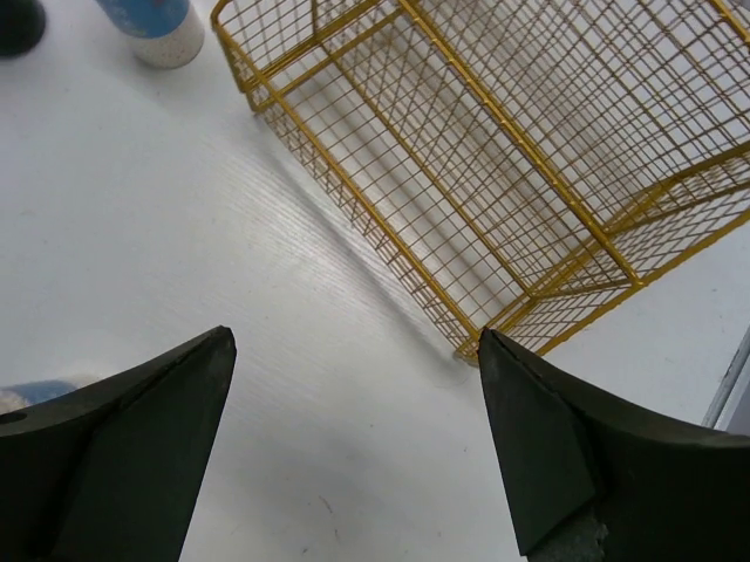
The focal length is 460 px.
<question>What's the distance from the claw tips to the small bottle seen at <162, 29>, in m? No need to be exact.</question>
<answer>0.31 m.</answer>
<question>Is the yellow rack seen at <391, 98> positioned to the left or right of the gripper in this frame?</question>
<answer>Right.</answer>
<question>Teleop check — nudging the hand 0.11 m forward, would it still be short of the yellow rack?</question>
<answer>Yes.</answer>
